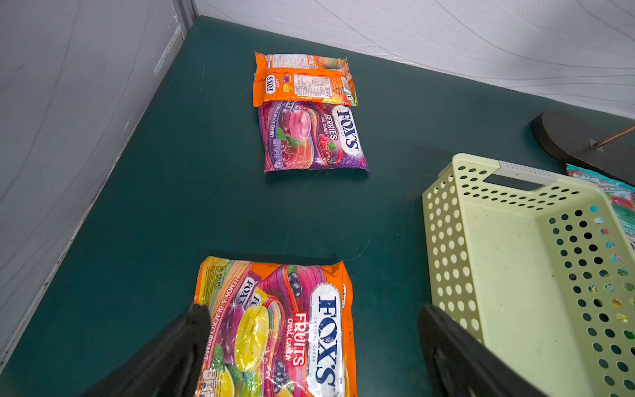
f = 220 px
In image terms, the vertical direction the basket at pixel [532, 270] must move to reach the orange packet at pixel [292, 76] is up.
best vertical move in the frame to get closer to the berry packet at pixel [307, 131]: up
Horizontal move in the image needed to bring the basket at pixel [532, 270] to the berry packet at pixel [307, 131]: left.
